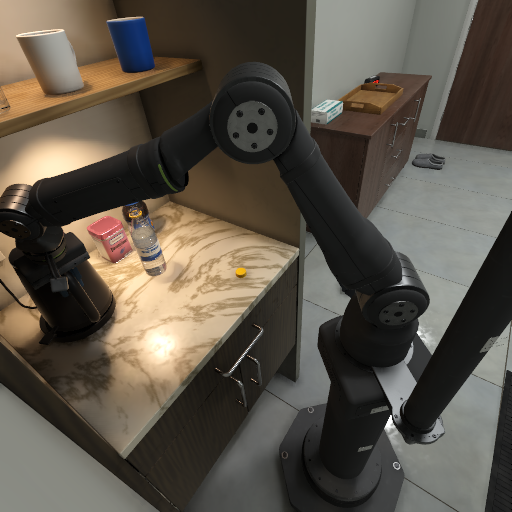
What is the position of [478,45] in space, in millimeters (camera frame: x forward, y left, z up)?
(2897, -2031, 1922)

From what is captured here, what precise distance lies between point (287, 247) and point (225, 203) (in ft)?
0.853

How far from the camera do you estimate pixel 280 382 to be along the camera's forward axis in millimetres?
1555

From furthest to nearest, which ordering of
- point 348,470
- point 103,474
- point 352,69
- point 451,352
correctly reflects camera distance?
point 352,69, point 348,470, point 103,474, point 451,352

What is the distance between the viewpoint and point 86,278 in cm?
72.9

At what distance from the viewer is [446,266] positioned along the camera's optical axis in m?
2.065

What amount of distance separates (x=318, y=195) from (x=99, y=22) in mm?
822

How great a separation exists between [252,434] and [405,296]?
113.0 cm

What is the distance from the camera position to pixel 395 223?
8.016 feet

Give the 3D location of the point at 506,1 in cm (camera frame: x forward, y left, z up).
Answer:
(264.7, -208.9, 212.3)

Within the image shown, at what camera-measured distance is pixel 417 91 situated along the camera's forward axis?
231.3 centimetres

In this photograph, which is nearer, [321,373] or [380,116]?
[321,373]

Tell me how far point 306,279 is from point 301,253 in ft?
3.545

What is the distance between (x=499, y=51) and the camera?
9.323ft

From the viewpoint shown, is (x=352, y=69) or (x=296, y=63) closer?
(x=296, y=63)

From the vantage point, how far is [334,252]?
514 millimetres

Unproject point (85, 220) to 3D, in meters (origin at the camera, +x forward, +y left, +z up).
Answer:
(0.985, 0.529, 0.110)

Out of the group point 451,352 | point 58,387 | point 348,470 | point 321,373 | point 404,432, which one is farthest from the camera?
point 321,373

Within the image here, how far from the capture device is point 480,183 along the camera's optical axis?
2.790 metres

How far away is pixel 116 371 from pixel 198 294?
0.268m

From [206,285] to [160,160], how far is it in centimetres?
51.3

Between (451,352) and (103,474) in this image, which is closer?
(451,352)

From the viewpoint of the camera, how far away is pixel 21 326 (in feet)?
2.697
